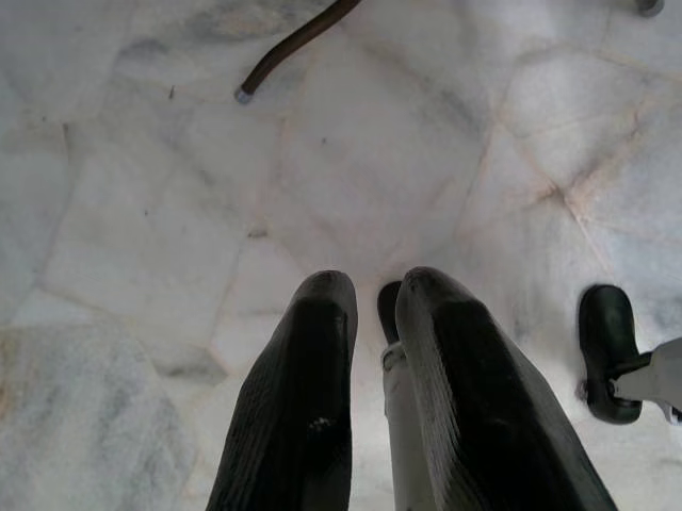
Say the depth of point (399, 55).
Approx. 27.1 inches.
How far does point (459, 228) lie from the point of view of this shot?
Approx. 26.2 inches.
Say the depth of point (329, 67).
Approx. 27.5 inches.
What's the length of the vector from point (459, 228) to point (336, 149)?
Approx. 9.1 inches.
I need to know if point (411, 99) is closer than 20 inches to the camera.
No.
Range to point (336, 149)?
Approx. 27.3 inches.
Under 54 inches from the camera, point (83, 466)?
Yes.
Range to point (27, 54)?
Approx. 32.6 inches.
